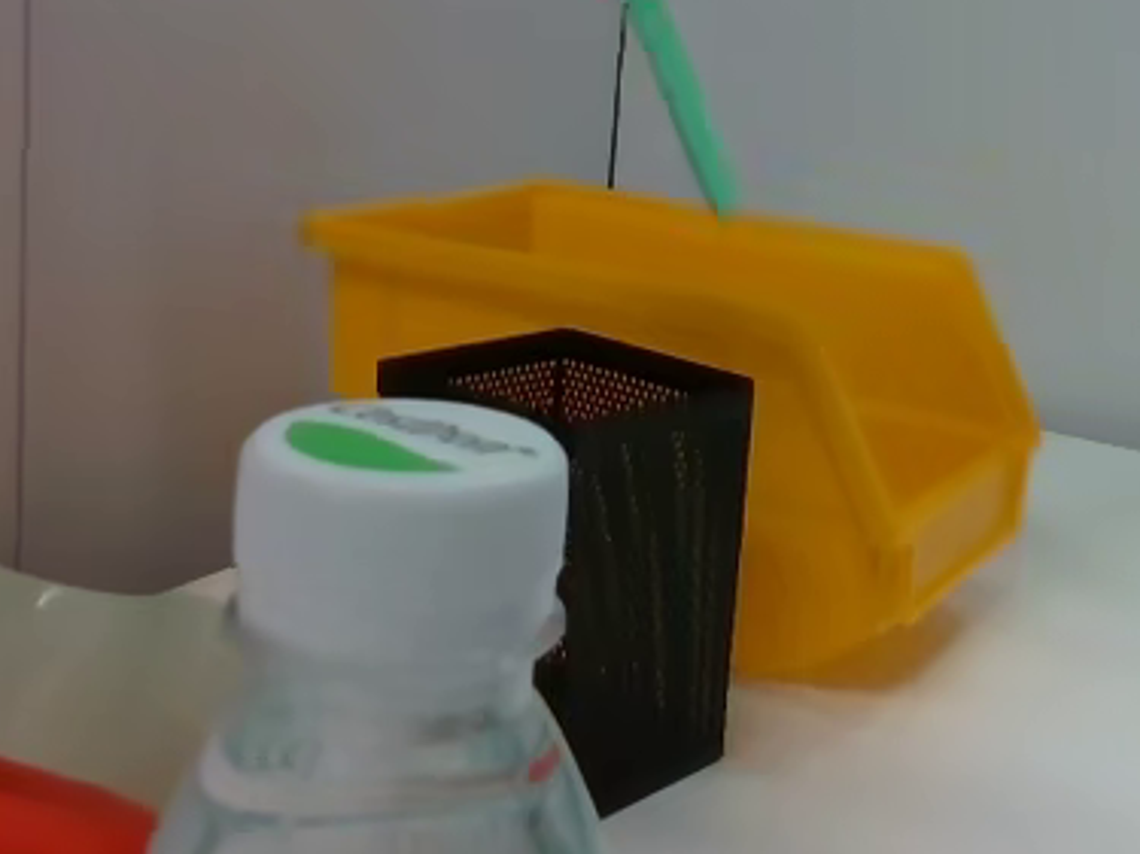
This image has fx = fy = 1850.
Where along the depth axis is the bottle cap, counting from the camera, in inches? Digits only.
6.7
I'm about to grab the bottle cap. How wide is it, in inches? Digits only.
1.2
